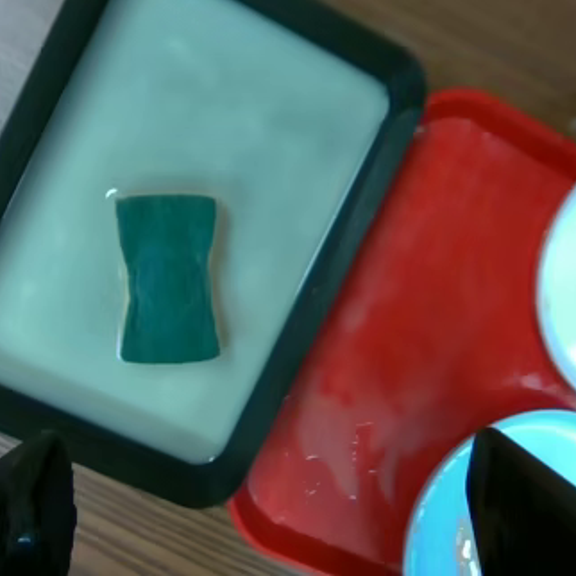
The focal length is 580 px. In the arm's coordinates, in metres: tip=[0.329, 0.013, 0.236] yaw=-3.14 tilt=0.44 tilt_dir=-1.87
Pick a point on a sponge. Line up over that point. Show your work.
Sponge: pixel (165, 219)
Spot straight below the gripper: (213, 302)
Error right in the image ≈ -0.025 m
Error up in the image ≈ 0.044 m
Image right, in the arm's axes = (cos(yaw), sin(yaw)) = (cos(-3.14), sin(-3.14)) = (-1.000, -0.002)
Image up, in the arm's axes = (-sin(yaw), cos(yaw)) = (0.002, -1.000)
Move = error right × image right + error up × image up = -0.025 × (-1.000, -0.002) + 0.044 × (0.002, -1.000) = (0.025, -0.044) m
New position = tip + move = (0.329, 0.013) + (0.025, -0.044) = (0.354, -0.031) m
Length of the move = √(0.025² + (-0.044)²) = 0.051 m
Lined up before moving (within 0.02 m)? 0.051 ≥ 0.02, so no
